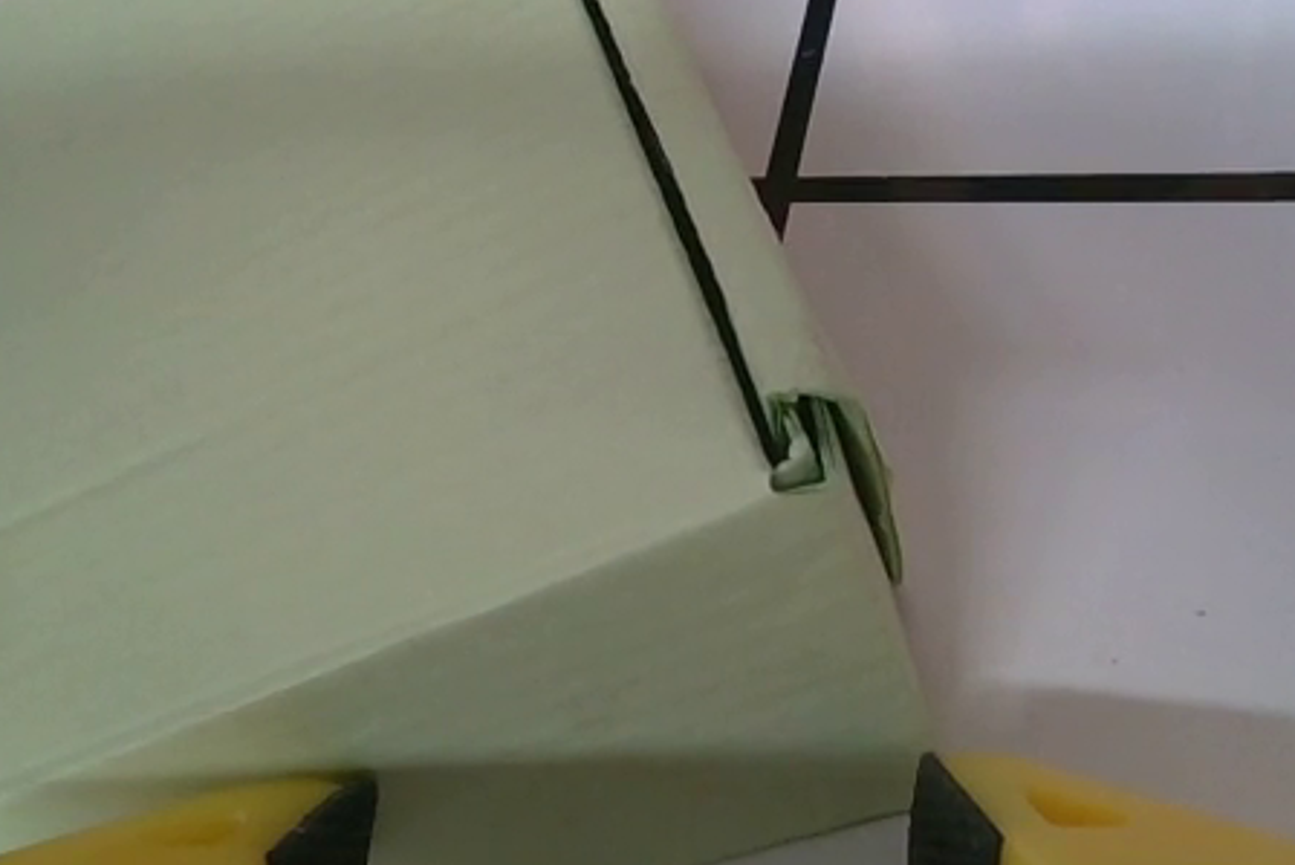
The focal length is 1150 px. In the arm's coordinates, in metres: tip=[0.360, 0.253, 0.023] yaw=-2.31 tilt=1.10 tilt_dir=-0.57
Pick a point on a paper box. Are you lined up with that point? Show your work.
Paper box: at (267, 357)
Spot straight below the gripper: (628, 821)
Gap right in the picture ≈ -0.022 m
Gap up in the picture ≈ 0.031 m
Picture right, in the arm's axes = (cos(yaw), sin(yaw)) = (cos(-2.31), sin(-2.31)) = (-0.674, -0.739)
Picture up, in the arm's axes = (-sin(yaw), cos(yaw)) = (0.739, -0.674)
Move = gap right * picture right + gap up * picture up = -0.022 * (-0.674, -0.739) + 0.031 * (0.739, -0.674) = (0.038, -0.005) m
New position = tip + move = (0.360, 0.253) + (0.038, -0.005) = (0.398, 0.248) m
Length of the move = sqrt(0.038^2 + (-0.005)^2) = 0.038 m
Lined up (within 0.02 m)? 0.038 >= 0.02, so no
